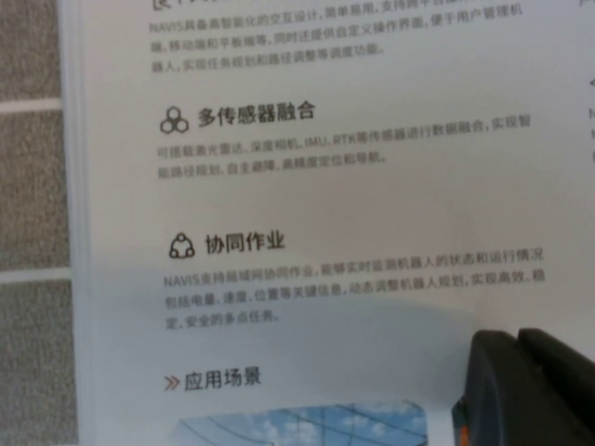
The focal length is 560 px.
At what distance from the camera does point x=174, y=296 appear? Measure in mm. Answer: 143 mm
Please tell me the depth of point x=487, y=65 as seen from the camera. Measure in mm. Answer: 150 mm
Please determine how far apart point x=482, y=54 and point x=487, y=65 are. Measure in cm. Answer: 0.3 cm
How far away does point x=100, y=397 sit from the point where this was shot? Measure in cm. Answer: 14.1 cm
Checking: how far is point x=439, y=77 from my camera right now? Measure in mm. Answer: 150 mm
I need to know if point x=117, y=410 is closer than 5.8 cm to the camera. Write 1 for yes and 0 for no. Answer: 0
